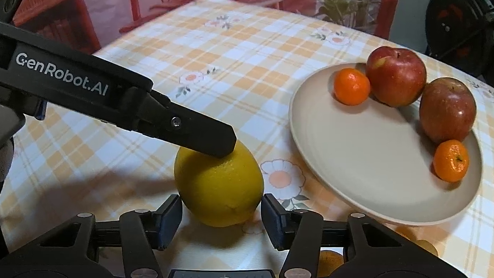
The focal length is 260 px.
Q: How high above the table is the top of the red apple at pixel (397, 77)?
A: 6.2cm.
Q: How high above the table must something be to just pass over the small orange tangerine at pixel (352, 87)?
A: 3.7cm.
